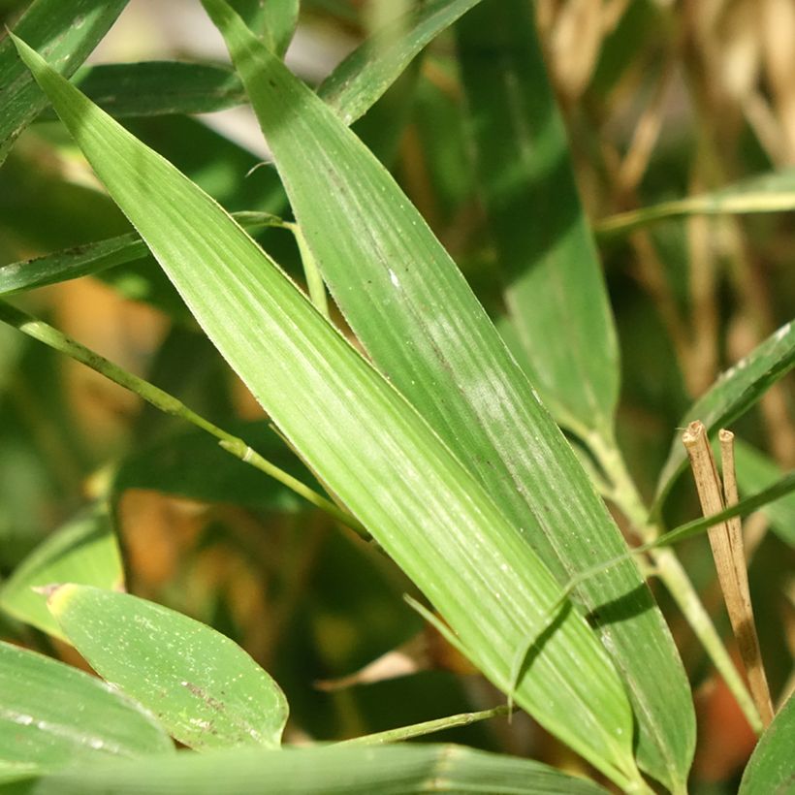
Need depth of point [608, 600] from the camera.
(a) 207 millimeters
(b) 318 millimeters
(a) 207 millimeters

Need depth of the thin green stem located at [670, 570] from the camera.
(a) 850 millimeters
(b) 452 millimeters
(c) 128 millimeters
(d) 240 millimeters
(d) 240 millimeters

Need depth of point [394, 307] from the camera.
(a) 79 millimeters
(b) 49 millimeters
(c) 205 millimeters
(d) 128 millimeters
(c) 205 millimeters

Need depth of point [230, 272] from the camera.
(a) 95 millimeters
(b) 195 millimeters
(b) 195 millimeters

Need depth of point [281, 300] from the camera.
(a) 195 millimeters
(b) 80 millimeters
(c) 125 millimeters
(a) 195 millimeters

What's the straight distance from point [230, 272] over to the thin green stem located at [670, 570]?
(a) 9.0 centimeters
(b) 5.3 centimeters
(a) 9.0 centimeters

